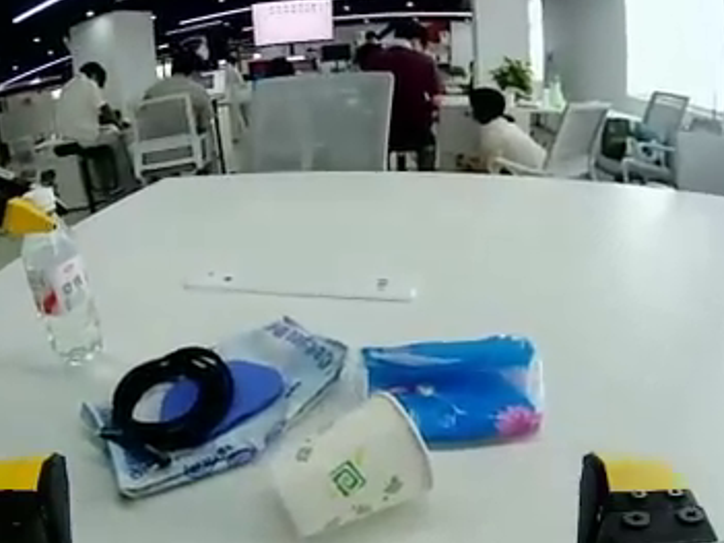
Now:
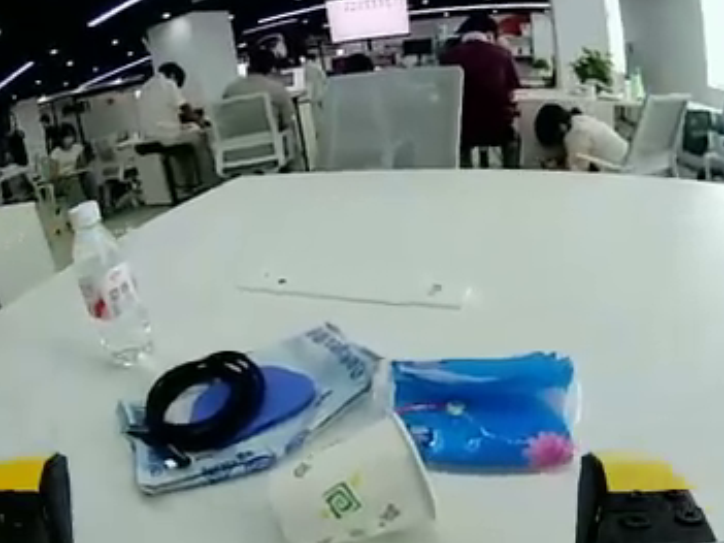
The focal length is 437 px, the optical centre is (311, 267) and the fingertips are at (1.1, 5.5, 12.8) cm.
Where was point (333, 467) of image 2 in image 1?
[336, 448]
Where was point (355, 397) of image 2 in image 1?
[326, 386]
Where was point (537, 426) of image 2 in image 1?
[504, 401]
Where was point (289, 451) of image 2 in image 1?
[270, 442]
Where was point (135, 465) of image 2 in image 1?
[113, 469]
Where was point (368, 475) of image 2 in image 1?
[370, 452]
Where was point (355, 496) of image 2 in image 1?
[360, 473]
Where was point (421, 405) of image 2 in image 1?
[394, 389]
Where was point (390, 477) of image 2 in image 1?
[392, 452]
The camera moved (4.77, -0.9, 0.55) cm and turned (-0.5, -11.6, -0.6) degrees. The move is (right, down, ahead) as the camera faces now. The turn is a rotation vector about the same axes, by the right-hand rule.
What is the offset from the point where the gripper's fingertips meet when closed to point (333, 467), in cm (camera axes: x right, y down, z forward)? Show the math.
Match in image 1: (336, 448)
Lens distortion: noticeable, but triangulation still works here
With the camera's turn undone = (336, 448) rotated by (0.5, 11.6, 0.6) degrees = (425, 450)
Disparity in x = 425 - 333 = 92 px
Pixels from centre = 425 - 311 = 114 px
Depth = (focal length * move right - pixels from centre * move ahead) / disparity = (437 * 4.77 - 114 * 0.55) / 92 = (2084.49 - 62.7) / 92 = 2021.79 / 92 = 22.0 cm
Right of the camera ~ 1.2 cm
Down from the camera ~ 10.9 cm
From the fingertips = (right, down, depth) - fingertips = (1.2, 10.9, 22.0) - (1.1, 5.5, 12.8) = (0.1, 5.4, 9.2) cm
Would closing now pinch that exact spot? no
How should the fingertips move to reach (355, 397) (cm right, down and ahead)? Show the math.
Match in image 1: (326, 386)
Lens distortion: small
With the camera's turn undone = (326, 386) rotated by (0.5, 11.6, 0.6) degrees = (415, 386)
Disparity in x = 415 - 355 = 60 px
Pixels from centre = 415 - 311 = 104 px
Depth = (focal length * move right - pixels from centre * move ahead) / disparity = (437 * 4.77 - 104 * 0.55) / 60 = (2084.49 - 57.2) / 60 = 2027.29 / 60 = 33.8 cm
Right of the camera ~ 3.5 cm
Down from the camera ~ 10.4 cm
From the fingertips = (right, down, depth) - fingertips = (3.5, 10.4, 33.8) - (1.1, 5.5, 12.8) = (2.4, 4.9, 21.0) cm
Would closing now pinch that exact spot? no
